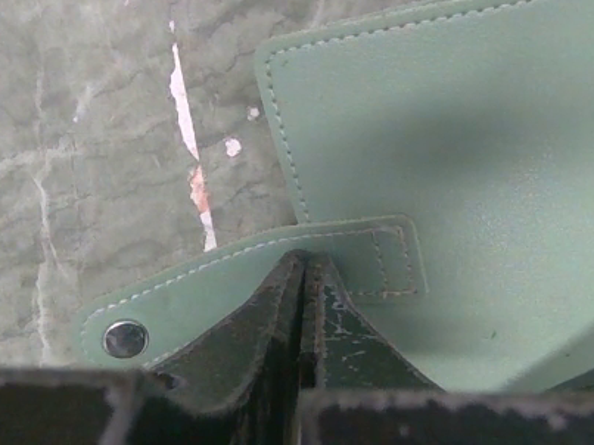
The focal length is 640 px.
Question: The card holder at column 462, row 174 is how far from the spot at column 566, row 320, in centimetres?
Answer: about 4.8 cm

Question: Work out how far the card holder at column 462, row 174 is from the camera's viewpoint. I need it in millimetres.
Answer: about 137 mm

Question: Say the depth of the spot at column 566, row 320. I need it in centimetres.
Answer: about 15.2 cm

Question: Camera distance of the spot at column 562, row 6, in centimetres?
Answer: about 12.8 cm

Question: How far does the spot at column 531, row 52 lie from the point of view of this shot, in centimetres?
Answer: about 12.9 cm

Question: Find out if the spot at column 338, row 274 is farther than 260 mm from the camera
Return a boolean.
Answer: false

